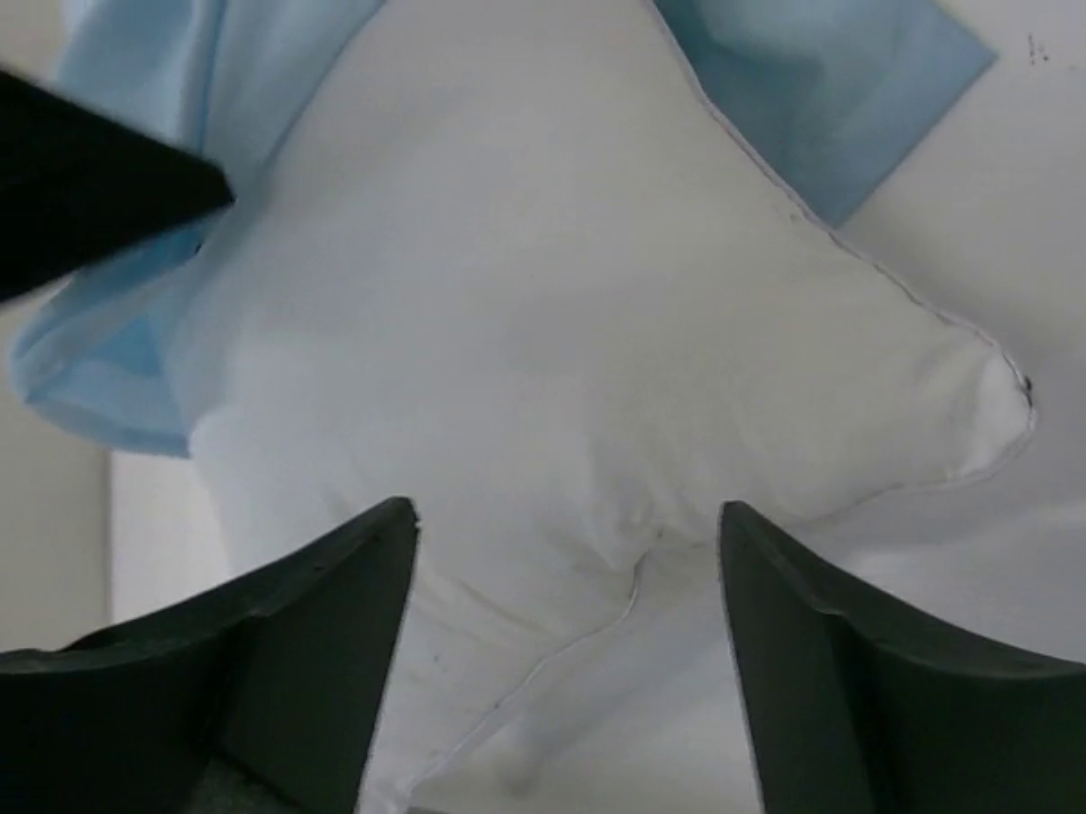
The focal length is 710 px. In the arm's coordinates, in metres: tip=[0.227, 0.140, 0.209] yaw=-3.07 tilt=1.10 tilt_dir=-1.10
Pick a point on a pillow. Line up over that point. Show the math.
Pillow: at (595, 307)
Where the gripper would land: (851, 505)
Error right in the image ≈ -0.036 m
Error up in the image ≈ 0.063 m
Image right, in the arm's axes = (cos(yaw), sin(yaw)) = (cos(-3.07), sin(-3.07)) = (-0.997, -0.072)
Image up, in the arm's axes = (-sin(yaw), cos(yaw)) = (0.072, -0.997)
Move = error right × image right + error up × image up = -0.036 × (-0.997, -0.072) + 0.063 × (0.072, -0.997) = (0.040, -0.060) m
New position = tip + move = (0.227, 0.140) + (0.040, -0.060) = (0.267, 0.080) m
Distance to move = √(0.040² + (-0.060)²) = 0.072 m
Already lined up (within 0.02 m)? 0.072 ≥ 0.02, so no
